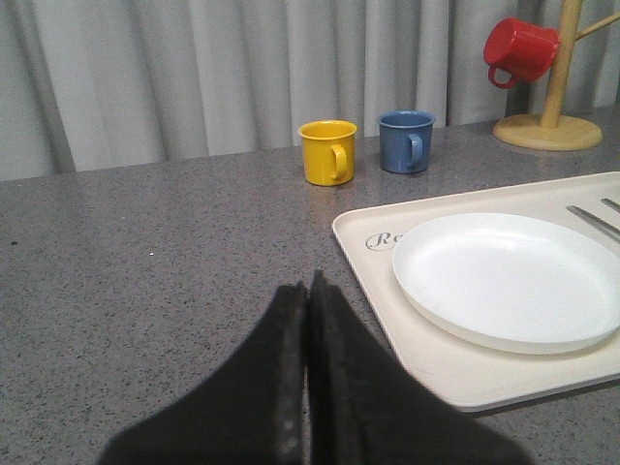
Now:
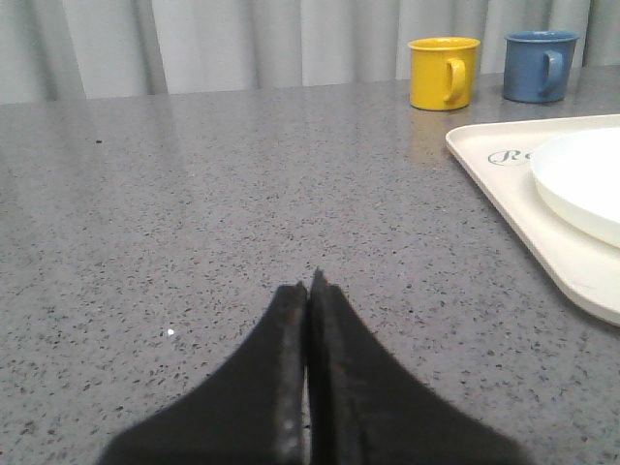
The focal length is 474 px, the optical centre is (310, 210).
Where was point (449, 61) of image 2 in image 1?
[332, 148]
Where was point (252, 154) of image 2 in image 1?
[167, 250]
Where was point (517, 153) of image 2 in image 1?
[388, 236]
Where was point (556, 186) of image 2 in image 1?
[413, 272]
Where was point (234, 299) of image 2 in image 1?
hidden
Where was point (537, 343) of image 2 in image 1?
hidden
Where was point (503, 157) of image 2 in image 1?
[377, 241]
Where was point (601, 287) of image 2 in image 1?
[435, 371]
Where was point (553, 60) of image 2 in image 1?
[415, 143]
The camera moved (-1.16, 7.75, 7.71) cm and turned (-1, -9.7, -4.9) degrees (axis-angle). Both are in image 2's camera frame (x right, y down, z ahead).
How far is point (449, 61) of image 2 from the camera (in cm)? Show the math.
In image 1: (332, 148)
Lens distortion: small
Corrected for the turn = (332, 148) rotated by (1, 9.7, 4.9) degrees = (420, 144)
Parallax in y = 144 - 61 = 83 px
Pixels from centre = 144 - 210 = -66 px
Depth = (focal length * move down - pixels from centre * move ahead) / parallax = (474 * 7.75 - (-66) * 7.71) / 83 = (3673.5 - (-508.86)) / 83 = 4182.36 / 83 = 50.4 cm
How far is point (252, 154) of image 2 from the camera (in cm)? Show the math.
In image 1: (167, 250)
Lens distortion: small
Corrected for the turn = (167, 250) rotated by (1, 9.7, 4.9) degrees = (249, 232)
Parallax in y = 232 - 154 = 78 px
Pixels from centre = 232 - 210 = 22 px
Depth = (focal length * move down - pixels from centre * move ahead) / parallax = (474 * 7.75 - 22 * 7.71) / 78 = (3673.5 - 169.62) / 78 = 3503.88 / 78 = 44.9 cm
